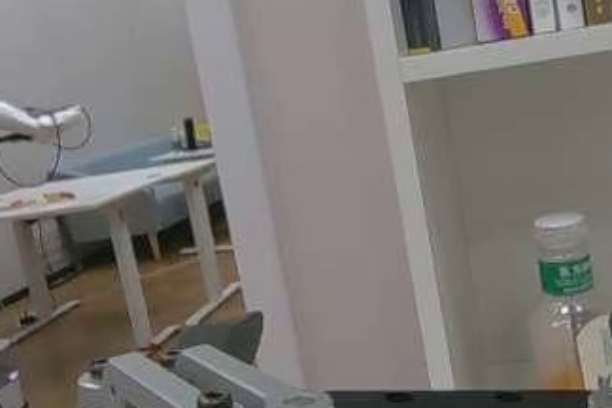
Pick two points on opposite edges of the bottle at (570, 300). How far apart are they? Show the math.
True size ~ 4.2 cm
Edge pixels: (540, 299), (595, 302)
Apparent size = sqrt((595 - 540)**2 + (302 - 299)**2) = 55 px
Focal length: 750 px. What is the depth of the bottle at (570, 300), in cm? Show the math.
Distance = focal length * true size / apparent size = 750 * 4.2 / 55 = 57.3 cm
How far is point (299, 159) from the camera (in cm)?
82.1
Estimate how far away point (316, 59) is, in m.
0.80
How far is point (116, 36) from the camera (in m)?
5.93
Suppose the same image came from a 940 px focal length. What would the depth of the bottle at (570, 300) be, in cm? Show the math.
Distance = focal length * true size / apparent size = 940 * 4.2 / 55 = 71.8 cm
